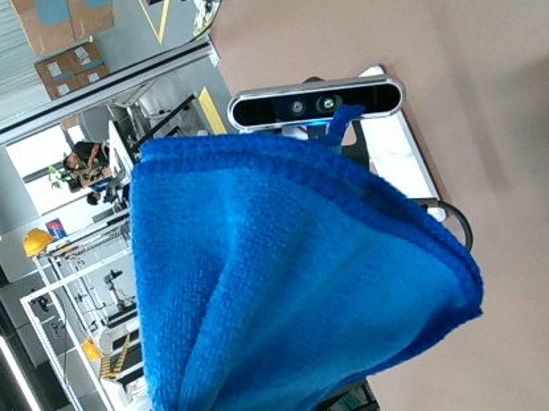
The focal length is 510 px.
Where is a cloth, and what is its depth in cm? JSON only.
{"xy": [278, 290], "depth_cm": 15.9}
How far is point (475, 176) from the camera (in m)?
0.628
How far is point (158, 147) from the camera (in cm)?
15.7
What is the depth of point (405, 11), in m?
0.610
